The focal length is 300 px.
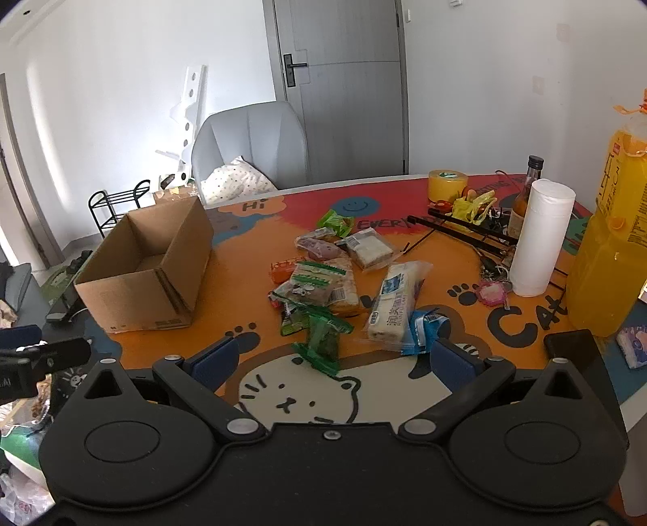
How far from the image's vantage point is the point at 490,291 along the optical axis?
0.347 meters

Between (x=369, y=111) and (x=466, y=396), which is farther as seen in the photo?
(x=369, y=111)

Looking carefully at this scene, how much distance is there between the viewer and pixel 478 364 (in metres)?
0.089

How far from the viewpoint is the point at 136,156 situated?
5.993 feet

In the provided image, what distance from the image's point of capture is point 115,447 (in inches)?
1.56

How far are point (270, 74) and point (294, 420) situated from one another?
6.557 ft

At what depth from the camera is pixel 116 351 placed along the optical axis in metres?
0.328

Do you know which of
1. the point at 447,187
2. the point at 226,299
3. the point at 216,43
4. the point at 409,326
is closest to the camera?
the point at 409,326

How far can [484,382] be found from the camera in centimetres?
7.2

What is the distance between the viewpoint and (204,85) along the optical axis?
161.7 cm

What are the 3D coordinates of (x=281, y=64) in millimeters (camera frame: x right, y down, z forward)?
(-328, -1297, 1603)

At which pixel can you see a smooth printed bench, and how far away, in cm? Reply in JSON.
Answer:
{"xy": [251, 283], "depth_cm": 41.8}

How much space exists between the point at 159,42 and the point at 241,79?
0.701 m

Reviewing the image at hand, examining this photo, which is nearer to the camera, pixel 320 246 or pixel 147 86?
pixel 320 246

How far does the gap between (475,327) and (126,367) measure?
433mm

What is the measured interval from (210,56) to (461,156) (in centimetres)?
166.2

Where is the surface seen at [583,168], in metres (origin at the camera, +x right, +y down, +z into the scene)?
(0.616, -0.244, 0.521)

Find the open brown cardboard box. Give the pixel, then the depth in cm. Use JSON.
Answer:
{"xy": [149, 276], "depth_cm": 29.5}

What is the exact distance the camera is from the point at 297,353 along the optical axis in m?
0.303
